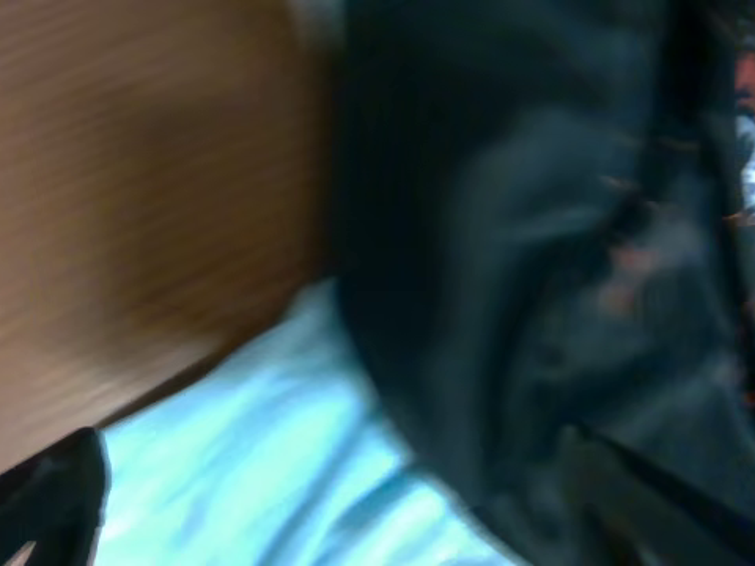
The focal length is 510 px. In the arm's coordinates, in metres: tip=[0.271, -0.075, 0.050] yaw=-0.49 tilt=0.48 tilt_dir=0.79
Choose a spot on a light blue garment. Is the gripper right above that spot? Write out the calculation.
Light blue garment: at (263, 477)
Where the gripper would land: (297, 400)
Gap right in the picture: about -0.011 m
Gap up in the picture: about -0.023 m
Picture right, in the arm's axes = (cos(yaw), sin(yaw)) = (cos(-0.49), sin(-0.49)) = (0.882, -0.471)
Picture up, in the arm's axes = (-sin(yaw), cos(yaw)) = (0.471, 0.882)
Move = gap right * picture right + gap up * picture up = -0.011 * (0.882, -0.471) + (-0.023) * (0.471, 0.882) = (-0.021, -0.015) m
Target = tip + move = (0.271, -0.075) + (-0.021, -0.015) = (0.250, -0.090) m
Distance to move = sqrt((-0.021)^2 + (-0.015)^2) = 0.026 m
Lined up (within 0.02 m)? 0.026 >= 0.02, so no
